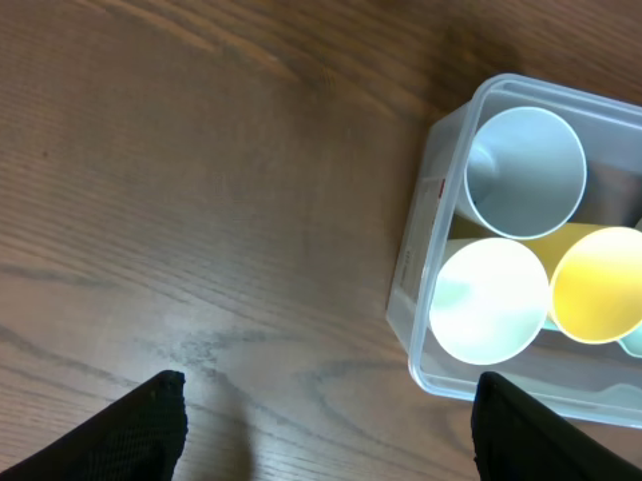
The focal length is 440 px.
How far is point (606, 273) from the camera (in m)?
0.278
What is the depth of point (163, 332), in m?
0.323
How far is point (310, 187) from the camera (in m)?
0.326
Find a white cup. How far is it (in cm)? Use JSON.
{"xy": [490, 305], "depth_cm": 26.3}
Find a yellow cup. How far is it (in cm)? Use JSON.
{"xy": [601, 259], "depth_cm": 27.8}
